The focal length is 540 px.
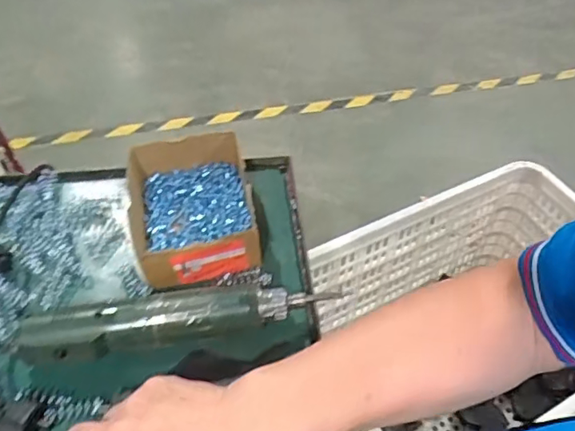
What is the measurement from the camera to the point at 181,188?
0.56 meters

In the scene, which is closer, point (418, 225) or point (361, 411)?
point (361, 411)

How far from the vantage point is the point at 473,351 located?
0.34m

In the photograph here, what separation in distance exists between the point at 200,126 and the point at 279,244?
1.48 m

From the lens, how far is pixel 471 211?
1.20 metres

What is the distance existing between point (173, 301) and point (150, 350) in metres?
0.04

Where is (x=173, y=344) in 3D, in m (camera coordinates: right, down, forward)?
(-0.089, 0.101, 0.430)

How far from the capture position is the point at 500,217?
1.27 meters

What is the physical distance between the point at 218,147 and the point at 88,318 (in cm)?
21.0

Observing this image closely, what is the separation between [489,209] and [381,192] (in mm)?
455

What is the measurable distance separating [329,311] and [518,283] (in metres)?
0.84

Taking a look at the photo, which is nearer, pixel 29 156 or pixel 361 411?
pixel 361 411

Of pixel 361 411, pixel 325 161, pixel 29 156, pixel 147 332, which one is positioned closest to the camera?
pixel 361 411

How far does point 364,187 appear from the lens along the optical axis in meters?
1.66

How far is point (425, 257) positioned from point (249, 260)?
82.5 centimetres

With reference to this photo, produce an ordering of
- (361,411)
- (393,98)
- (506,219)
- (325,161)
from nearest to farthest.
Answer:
1. (361,411)
2. (506,219)
3. (325,161)
4. (393,98)

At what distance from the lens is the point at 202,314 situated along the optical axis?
1.411 feet

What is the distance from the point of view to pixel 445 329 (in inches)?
13.63

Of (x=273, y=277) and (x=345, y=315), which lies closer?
(x=273, y=277)

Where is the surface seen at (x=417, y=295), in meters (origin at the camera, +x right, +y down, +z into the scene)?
(0.090, 0.055, 0.370)

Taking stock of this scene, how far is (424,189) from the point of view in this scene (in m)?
1.94

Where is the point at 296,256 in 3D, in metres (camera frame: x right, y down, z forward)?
(0.008, 0.038, 0.503)

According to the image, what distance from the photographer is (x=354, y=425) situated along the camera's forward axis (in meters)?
0.33
